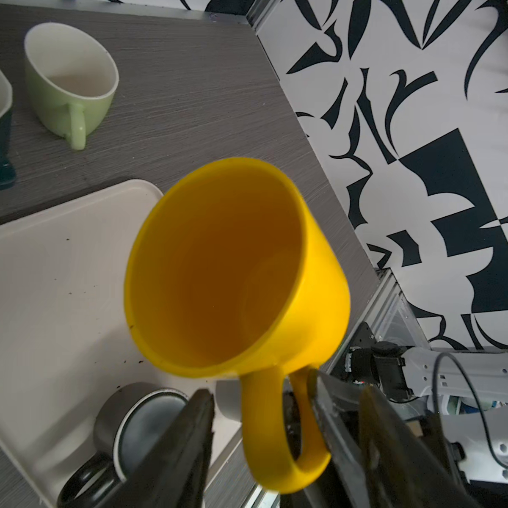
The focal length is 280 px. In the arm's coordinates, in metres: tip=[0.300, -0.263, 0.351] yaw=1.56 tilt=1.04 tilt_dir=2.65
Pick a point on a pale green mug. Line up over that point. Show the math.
Pale green mug: at (72, 73)
Spot straight below the gripper: (280, 406)
Gap right in the picture ≈ -0.112 m
Gap up in the picture ≈ 0.320 m
Picture right, in the arm's axes = (cos(yaw), sin(yaw)) = (cos(1.56), sin(1.56)) = (0.011, 1.000)
Picture up, in the arm's axes = (-sin(yaw), cos(yaw)) = (-1.000, 0.011)
Move = gap right * picture right + gap up * picture up = -0.112 * (0.011, 1.000) + 0.320 * (-1.000, 0.011) = (-0.321, -0.108) m
Goal = tip + move = (0.300, -0.263) + (-0.321, -0.108) = (-0.021, -0.371) m
Distance to move = sqrt((-0.321)^2 + (-0.108)^2) = 0.339 m
Lined up before moving (within 0.02 m)? 0.339 >= 0.02, so no
